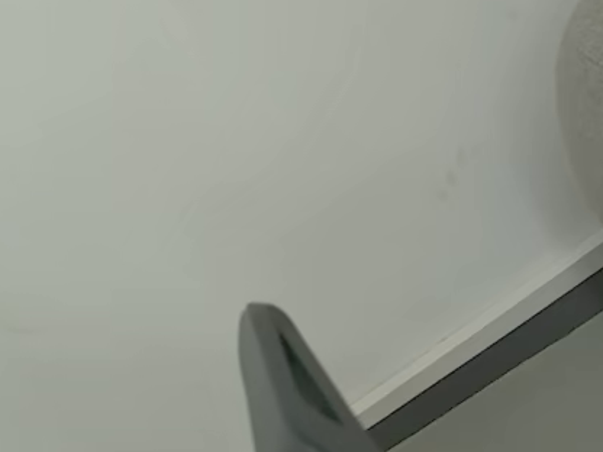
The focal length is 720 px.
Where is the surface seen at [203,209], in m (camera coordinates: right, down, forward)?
(-0.085, -0.015, 0.597)

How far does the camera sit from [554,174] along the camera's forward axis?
2.139ft

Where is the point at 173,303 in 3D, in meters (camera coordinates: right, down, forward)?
(-0.118, 0.069, 0.633)

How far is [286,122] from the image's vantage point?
578mm

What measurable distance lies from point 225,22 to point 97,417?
0.40 metres

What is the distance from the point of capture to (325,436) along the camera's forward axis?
0.08 metres

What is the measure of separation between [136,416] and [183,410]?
48 millimetres

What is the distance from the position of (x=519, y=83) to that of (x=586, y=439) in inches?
11.79

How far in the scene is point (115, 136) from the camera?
1.807 ft

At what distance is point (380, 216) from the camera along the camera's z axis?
0.64 metres

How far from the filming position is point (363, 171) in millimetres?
612

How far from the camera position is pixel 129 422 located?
688mm

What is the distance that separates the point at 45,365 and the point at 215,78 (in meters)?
0.32

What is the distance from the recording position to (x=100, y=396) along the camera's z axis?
0.67 metres

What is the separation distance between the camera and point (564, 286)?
694mm

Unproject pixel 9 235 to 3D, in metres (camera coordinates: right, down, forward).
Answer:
(-0.250, 0.005, 0.568)

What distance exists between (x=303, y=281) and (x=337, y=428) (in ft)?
1.86

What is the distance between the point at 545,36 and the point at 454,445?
0.38 meters
